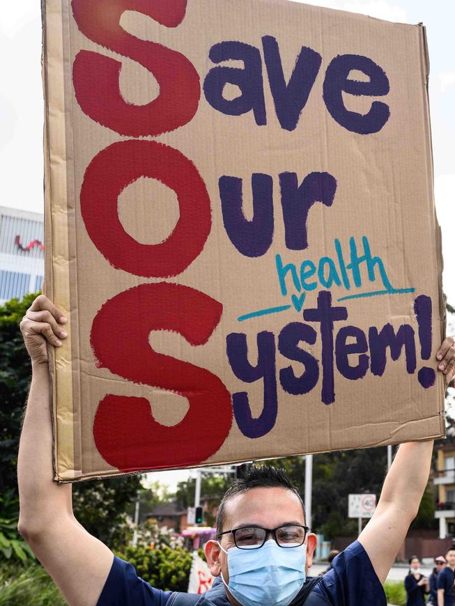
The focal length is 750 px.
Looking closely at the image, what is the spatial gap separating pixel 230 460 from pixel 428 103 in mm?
1383

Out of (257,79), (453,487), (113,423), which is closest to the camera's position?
(113,423)

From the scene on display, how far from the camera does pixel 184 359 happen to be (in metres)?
2.04

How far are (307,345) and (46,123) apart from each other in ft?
3.13

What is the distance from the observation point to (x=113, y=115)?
2087 mm

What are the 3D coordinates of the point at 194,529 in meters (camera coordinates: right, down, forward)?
(-1.69, 11.65, 38.37)

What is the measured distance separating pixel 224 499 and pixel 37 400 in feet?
2.10

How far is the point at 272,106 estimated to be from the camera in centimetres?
230

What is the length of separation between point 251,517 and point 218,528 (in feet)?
0.48

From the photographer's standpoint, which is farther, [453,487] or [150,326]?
[453,487]

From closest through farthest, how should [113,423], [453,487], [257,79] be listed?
[113,423] → [257,79] → [453,487]

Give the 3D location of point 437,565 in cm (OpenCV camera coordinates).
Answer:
(310, 387, 1101)

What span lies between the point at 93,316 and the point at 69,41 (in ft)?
2.51

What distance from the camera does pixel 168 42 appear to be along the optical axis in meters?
2.20

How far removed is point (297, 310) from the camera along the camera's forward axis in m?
2.19

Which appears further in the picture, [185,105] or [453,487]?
[453,487]

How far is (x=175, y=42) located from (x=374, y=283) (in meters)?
0.93

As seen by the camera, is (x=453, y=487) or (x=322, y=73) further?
(x=453, y=487)

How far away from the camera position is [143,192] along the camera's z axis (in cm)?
208

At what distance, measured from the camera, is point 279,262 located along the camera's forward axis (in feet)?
7.23

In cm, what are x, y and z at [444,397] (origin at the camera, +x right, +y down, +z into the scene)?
(68, 30, 234)

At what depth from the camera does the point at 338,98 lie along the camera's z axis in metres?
2.39

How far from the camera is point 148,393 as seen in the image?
2.00 m
